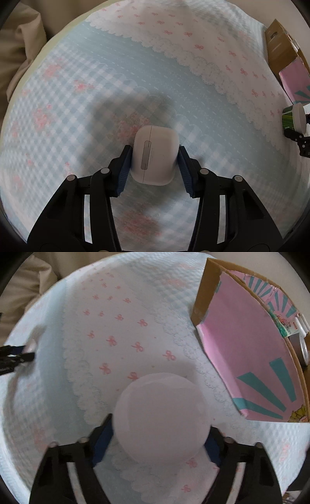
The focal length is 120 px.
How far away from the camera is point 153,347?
0.12m

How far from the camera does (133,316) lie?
13.4 centimetres

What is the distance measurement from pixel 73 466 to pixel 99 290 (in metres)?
0.29

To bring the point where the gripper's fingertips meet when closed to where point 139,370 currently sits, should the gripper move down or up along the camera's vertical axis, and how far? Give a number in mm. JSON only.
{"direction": "up", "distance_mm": 49}

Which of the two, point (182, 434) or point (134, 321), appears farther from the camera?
point (134, 321)

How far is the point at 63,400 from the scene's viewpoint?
10.9 cm

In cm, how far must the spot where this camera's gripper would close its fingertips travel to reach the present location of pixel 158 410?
5.6

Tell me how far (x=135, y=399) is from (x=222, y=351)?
0.10 meters

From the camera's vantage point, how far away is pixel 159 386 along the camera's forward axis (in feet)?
0.26

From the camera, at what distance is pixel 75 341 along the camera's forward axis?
0.13 meters

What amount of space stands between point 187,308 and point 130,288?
0.337 ft

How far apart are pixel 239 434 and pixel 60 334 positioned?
28.2 centimetres

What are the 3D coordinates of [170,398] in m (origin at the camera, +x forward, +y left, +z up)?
(0.078, -0.010, -0.010)

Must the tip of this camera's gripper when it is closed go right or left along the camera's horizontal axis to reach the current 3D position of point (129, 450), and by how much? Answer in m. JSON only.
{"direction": "left", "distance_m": 0.019}

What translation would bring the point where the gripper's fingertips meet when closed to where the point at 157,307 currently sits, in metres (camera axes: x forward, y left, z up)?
(0.008, -0.002, 0.139)

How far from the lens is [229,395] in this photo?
110 mm

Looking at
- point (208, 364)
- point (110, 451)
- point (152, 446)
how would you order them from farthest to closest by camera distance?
1. point (208, 364)
2. point (110, 451)
3. point (152, 446)

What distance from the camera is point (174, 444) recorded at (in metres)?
0.07

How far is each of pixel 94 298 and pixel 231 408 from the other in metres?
0.26

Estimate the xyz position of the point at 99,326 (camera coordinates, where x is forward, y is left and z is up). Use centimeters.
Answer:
(13.2, 7.4, 7.5)

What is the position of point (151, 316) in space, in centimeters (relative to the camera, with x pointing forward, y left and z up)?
(13.3, 0.5, 8.3)

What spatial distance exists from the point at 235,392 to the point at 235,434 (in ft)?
0.15

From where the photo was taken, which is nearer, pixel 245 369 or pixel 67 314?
pixel 245 369

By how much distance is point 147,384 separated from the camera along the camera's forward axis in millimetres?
80

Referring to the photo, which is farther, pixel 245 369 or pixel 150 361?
pixel 150 361

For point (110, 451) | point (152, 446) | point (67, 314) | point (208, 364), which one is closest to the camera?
point (152, 446)

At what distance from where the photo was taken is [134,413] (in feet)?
0.25
